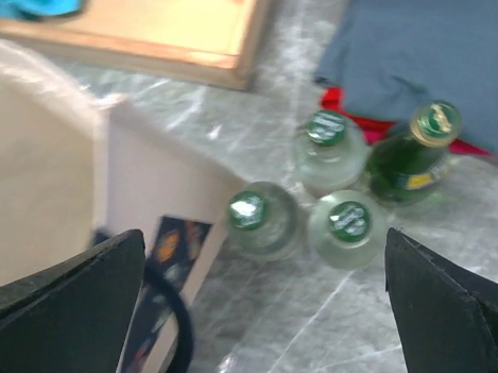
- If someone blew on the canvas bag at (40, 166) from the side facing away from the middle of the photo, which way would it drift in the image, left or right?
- Right.
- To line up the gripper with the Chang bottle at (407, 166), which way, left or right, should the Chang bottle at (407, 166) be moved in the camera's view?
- Left.
